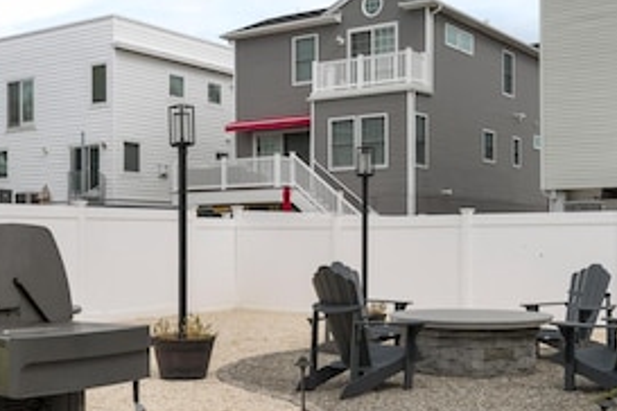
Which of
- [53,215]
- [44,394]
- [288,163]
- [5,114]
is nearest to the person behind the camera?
[44,394]

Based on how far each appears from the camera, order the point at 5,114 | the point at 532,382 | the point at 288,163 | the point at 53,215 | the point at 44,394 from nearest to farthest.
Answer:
1. the point at 44,394
2. the point at 532,382
3. the point at 53,215
4. the point at 288,163
5. the point at 5,114

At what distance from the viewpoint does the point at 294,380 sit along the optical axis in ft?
30.2

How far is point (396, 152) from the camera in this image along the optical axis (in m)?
22.6

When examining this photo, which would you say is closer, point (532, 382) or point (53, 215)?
point (532, 382)

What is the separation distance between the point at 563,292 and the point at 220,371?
6998 millimetres

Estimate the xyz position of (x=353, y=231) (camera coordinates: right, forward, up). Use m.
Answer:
(0.90, 16.19, -0.51)

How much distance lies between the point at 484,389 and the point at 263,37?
18576 millimetres

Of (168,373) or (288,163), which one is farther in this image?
(288,163)

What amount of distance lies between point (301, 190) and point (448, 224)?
24.2 feet

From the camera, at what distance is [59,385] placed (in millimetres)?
3297

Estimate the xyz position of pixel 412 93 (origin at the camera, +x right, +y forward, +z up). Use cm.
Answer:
(281, 2230, 299)

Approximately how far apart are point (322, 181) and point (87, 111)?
849 centimetres

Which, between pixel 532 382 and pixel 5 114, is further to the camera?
pixel 5 114

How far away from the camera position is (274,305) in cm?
1671

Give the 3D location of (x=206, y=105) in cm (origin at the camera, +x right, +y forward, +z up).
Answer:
(-346, 2895, 345)

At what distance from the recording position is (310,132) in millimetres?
24541

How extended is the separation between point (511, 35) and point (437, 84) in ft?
14.8

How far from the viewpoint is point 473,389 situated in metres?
8.65

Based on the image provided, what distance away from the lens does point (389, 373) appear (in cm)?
859

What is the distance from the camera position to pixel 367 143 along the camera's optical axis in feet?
76.0

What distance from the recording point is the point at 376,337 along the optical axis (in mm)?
9973

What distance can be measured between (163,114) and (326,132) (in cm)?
580
